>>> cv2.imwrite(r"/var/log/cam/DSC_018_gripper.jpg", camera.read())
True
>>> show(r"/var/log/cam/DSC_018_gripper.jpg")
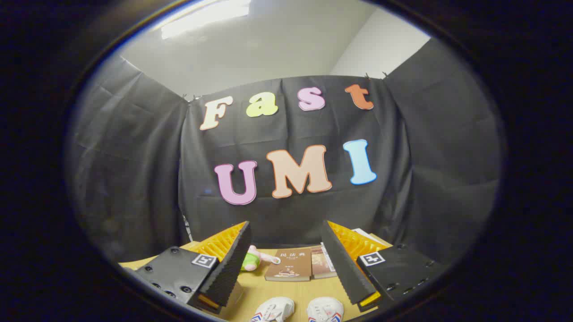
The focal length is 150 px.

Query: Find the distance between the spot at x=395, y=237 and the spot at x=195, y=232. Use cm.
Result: Around 141.7 cm.
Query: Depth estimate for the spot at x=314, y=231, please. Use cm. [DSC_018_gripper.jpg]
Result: Around 79.8 cm.
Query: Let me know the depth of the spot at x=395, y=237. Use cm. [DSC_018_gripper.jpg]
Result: Around 66.1 cm.
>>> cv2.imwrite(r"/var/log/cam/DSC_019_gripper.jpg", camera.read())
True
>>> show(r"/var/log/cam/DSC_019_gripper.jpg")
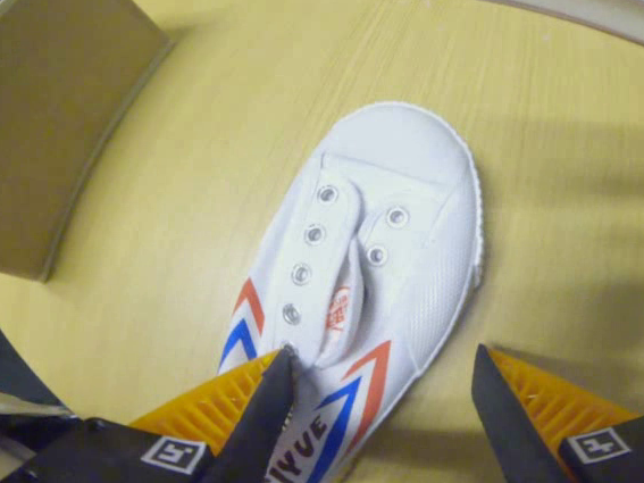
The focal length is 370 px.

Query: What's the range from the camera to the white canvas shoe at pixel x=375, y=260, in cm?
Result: Around 15.3 cm.
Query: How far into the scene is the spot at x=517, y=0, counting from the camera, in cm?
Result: Around 19.1 cm.
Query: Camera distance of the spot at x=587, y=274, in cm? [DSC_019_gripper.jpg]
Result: Around 15.8 cm.
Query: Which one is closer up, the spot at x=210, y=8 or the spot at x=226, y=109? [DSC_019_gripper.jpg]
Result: The spot at x=226, y=109.
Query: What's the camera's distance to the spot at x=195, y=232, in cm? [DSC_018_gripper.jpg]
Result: Around 82.9 cm.
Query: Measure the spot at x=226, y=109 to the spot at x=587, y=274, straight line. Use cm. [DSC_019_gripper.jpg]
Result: Around 25.5 cm.
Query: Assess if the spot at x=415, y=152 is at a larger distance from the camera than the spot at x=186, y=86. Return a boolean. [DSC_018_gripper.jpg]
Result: False
